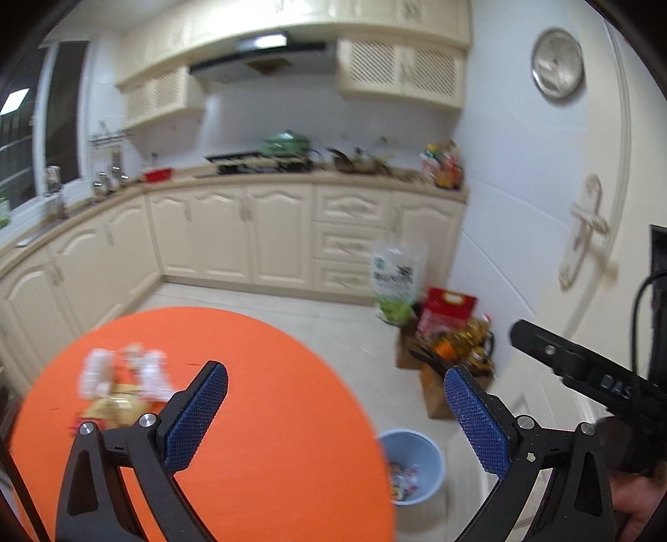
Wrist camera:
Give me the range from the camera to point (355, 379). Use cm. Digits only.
112.8
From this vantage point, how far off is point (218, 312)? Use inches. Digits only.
16.5
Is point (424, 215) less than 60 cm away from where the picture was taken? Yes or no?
no
